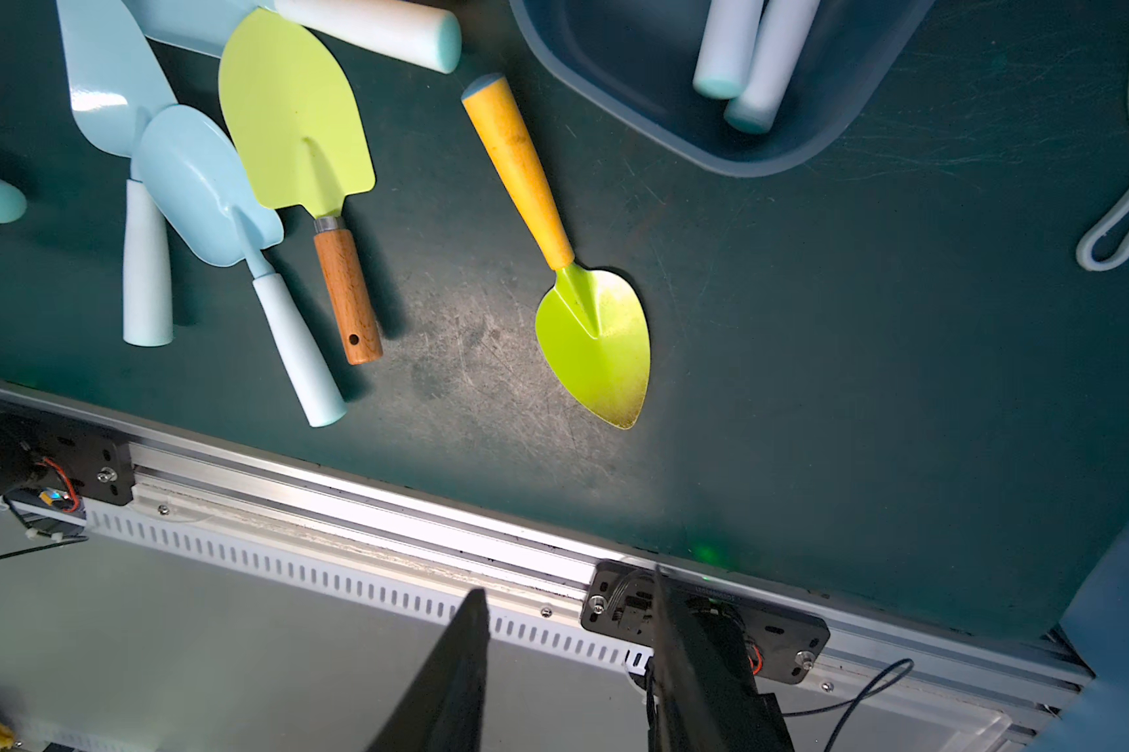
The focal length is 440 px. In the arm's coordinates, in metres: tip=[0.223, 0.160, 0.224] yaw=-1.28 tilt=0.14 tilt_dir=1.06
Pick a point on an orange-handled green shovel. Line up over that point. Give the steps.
Orange-handled green shovel: pixel (589, 318)
Going straight down, the gripper lands at: (602, 332)
Offset right in the image ~ -0.009 m
Offset up in the image ~ 0.009 m
Image right, in the arm's axes = (cos(yaw), sin(yaw)) = (cos(-1.28), sin(-1.28)) = (0.287, -0.958)
Image up, in the arm's axes = (-sin(yaw), cos(yaw)) = (0.958, 0.287)
Move = offset right * image right + offset up * image up = -0.009 * (0.287, -0.958) + 0.009 * (0.958, 0.287) = (0.006, 0.011) m
New position = tip + move = (0.223, 0.160) + (0.006, 0.011) = (0.229, 0.171) m
Length of the move = sqrt(0.006**2 + 0.011**2) = 0.013 m
Already lined up (within 0.02 m)? 0.013 < 0.02, so yes
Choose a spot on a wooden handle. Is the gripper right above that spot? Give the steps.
Wooden handle: pixel (489, 102)
Going straight down, the gripper lands at: (602, 332)
Offset right in the image ~ -0.060 m
Offset up in the image ~ 0.120 m
Image right, in the arm's axes = (cos(yaw), sin(yaw)) = (cos(-1.28), sin(-1.28)) = (0.287, -0.958)
Image up, in the arm's axes = (-sin(yaw), cos(yaw)) = (0.958, 0.287)
Move = offset right * image right + offset up * image up = -0.060 * (0.287, -0.958) + 0.120 * (0.958, 0.287) = (0.098, 0.092) m
New position = tip + move = (0.223, 0.160) + (0.098, 0.092) = (0.321, 0.252) m
Length of the move = sqrt(0.098**2 + 0.092**2) = 0.134 m
Lined up (within 0.02 m)? 0.134 >= 0.02, so no
